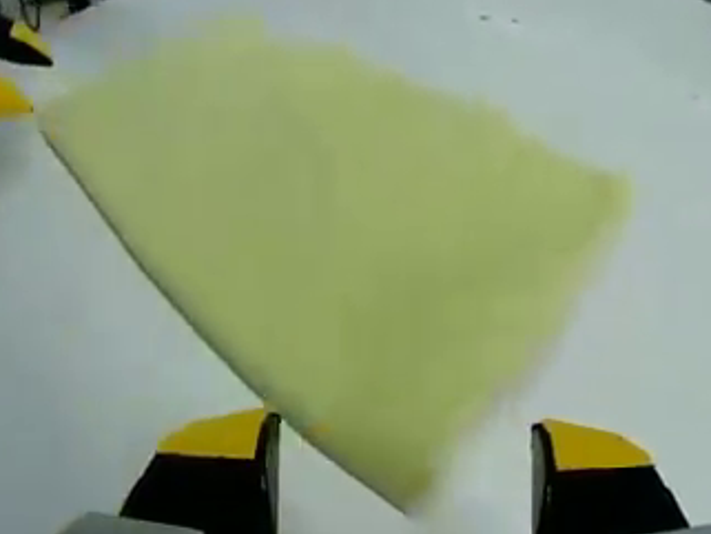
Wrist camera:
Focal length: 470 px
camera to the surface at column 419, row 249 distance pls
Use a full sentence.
The surface at column 419, row 249 is at a depth of 21.6cm.
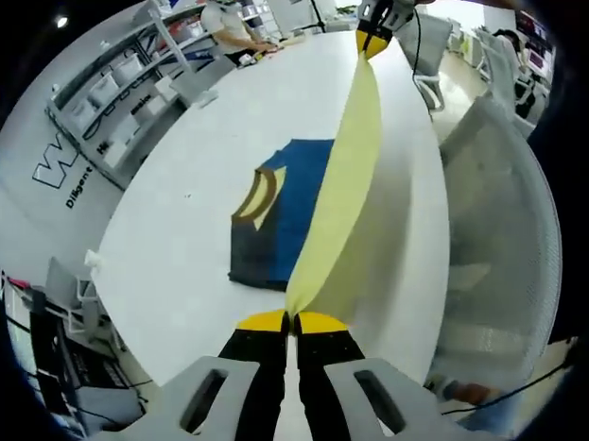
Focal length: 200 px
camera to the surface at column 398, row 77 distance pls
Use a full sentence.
The surface at column 398, row 77 is at a depth of 50.1cm.
